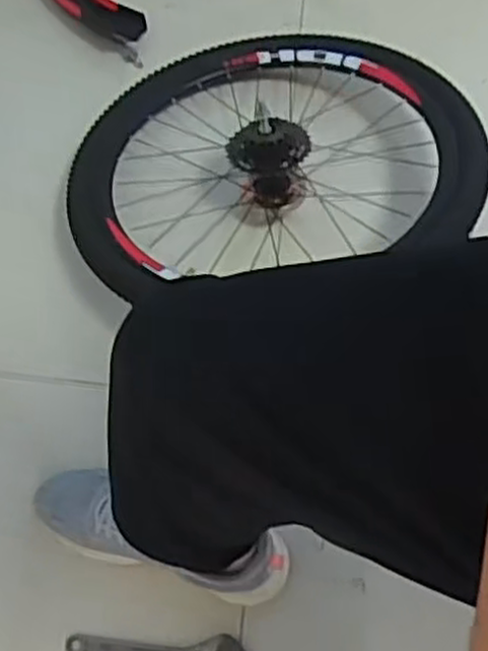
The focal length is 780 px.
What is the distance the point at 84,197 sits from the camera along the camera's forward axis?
96.9cm

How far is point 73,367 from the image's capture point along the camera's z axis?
0.946 metres

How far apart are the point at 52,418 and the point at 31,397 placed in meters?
0.036

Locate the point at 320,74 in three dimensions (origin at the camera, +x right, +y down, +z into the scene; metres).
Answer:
(0.108, -0.360, 1.136)

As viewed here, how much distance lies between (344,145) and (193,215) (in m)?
0.215

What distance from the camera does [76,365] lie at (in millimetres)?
946

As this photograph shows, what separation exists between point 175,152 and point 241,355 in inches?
24.48

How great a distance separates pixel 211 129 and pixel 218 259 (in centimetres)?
17.8

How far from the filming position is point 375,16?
1.234 metres

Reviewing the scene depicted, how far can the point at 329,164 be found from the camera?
3.258ft

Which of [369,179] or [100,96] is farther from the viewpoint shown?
[100,96]

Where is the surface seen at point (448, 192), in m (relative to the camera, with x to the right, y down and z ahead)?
(0.243, -0.158, 0.945)

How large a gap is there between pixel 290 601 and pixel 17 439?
38.1 cm

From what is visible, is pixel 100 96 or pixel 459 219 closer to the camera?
pixel 459 219

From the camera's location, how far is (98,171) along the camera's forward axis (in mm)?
1007

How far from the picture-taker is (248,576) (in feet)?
2.573

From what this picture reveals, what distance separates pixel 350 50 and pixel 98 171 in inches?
15.25

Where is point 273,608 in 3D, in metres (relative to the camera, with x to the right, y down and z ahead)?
(0.031, 0.305, 0.836)

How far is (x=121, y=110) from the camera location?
3.485ft

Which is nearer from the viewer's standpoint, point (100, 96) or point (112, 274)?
point (112, 274)

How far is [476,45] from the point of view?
125.1 centimetres
